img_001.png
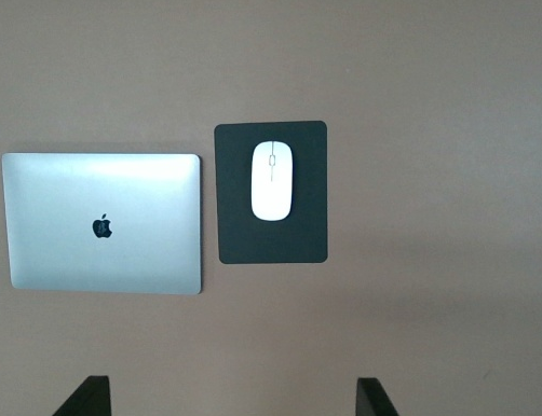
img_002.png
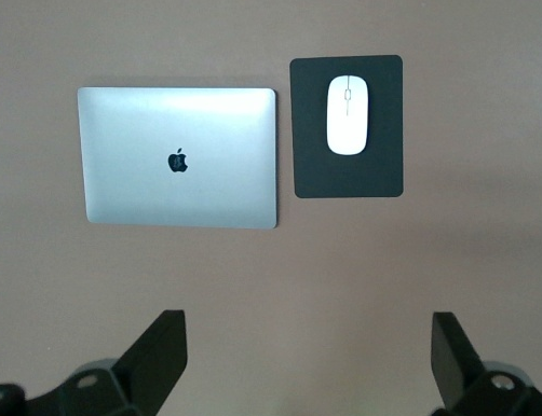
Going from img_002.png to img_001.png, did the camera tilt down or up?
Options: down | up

up

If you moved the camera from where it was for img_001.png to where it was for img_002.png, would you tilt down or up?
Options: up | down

down

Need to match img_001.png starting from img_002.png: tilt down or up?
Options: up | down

up

